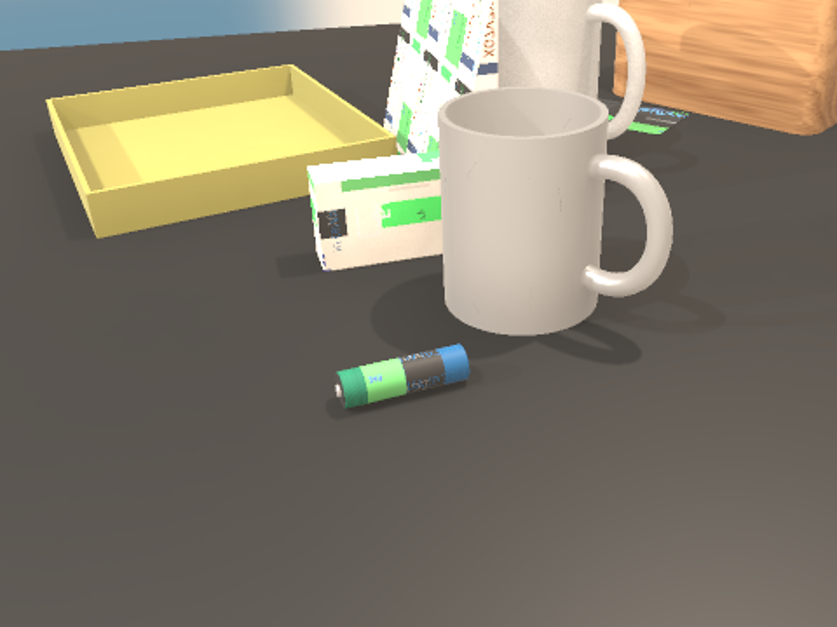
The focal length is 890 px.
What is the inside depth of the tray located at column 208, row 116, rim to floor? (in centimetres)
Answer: 2 cm.
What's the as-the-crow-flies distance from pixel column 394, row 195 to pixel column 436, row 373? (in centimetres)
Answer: 12 cm.
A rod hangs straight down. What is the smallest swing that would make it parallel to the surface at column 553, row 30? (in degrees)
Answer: 0°.
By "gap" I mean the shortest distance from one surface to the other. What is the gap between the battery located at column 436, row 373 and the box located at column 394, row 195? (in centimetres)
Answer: 10 cm.
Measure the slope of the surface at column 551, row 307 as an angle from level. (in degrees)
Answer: 90°.
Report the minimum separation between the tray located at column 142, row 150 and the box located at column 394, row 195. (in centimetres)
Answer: 8 cm.
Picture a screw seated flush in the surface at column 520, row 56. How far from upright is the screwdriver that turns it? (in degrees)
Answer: 90°.
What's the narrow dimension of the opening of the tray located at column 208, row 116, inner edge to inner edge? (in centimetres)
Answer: 17 cm.
